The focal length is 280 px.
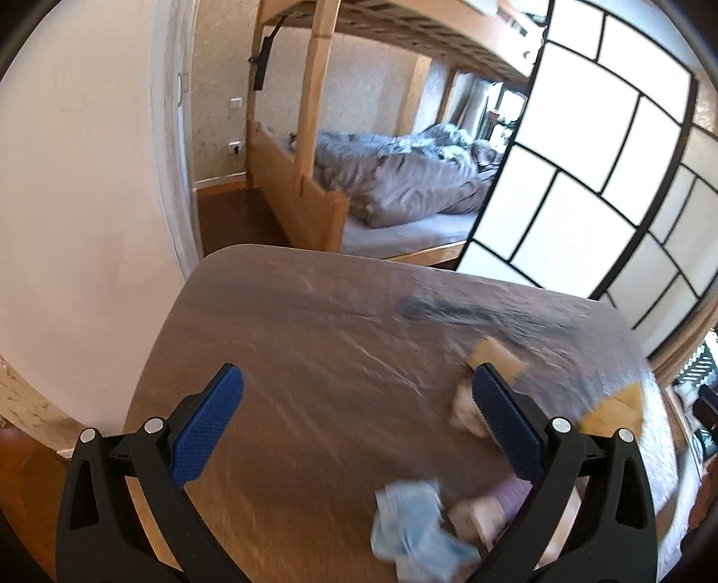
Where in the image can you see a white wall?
(90, 180)

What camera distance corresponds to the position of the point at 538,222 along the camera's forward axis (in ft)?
3.240

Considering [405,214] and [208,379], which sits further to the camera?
[405,214]

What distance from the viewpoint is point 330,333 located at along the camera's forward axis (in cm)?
22.4

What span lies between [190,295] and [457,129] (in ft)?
9.851

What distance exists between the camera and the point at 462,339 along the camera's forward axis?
24.3cm

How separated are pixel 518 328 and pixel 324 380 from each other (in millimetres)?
216

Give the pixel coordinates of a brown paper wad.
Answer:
(494, 357)

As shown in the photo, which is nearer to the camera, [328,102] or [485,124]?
[328,102]

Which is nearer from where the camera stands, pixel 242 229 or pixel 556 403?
pixel 556 403

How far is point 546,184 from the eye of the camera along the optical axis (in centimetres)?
88.2

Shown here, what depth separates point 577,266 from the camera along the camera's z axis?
0.925 m

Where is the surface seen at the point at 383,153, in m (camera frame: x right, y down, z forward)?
(0.186, -0.937, 1.686)

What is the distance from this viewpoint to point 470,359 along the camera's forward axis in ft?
0.710

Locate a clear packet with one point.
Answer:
(467, 408)

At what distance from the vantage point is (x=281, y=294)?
24.4cm

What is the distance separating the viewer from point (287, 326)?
0.222 meters

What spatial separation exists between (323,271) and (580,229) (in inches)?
45.53

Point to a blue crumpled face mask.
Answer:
[413,529]

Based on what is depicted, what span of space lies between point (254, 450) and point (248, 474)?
17 mm

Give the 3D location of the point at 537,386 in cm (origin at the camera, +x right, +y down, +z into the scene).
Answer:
(17.6, 9.1, 21.4)
